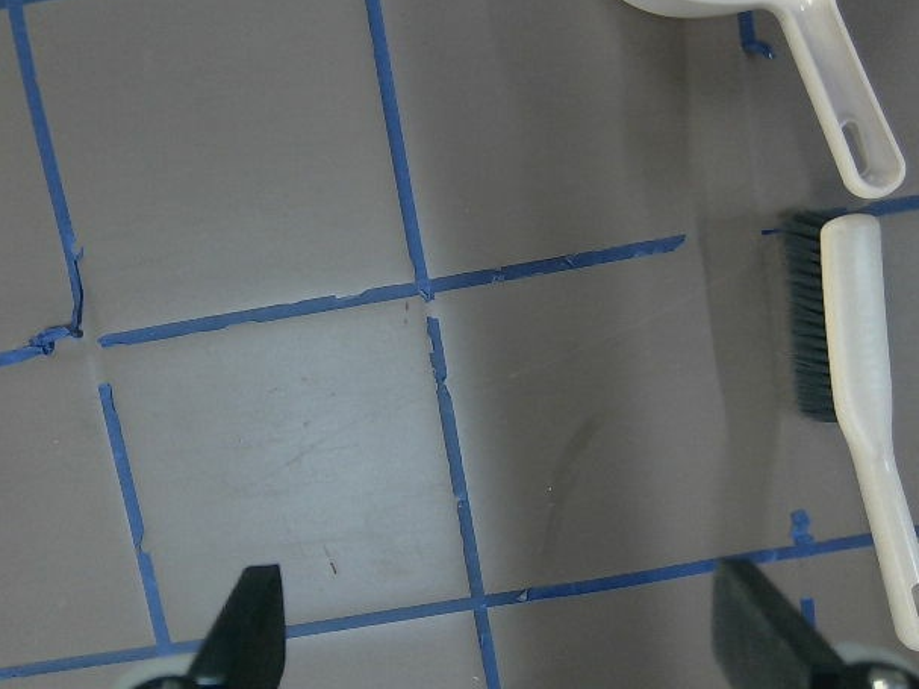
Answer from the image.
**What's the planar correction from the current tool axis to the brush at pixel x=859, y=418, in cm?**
26.4cm to the right and 3.4cm down

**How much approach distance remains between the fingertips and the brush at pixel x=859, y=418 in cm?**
29.7cm

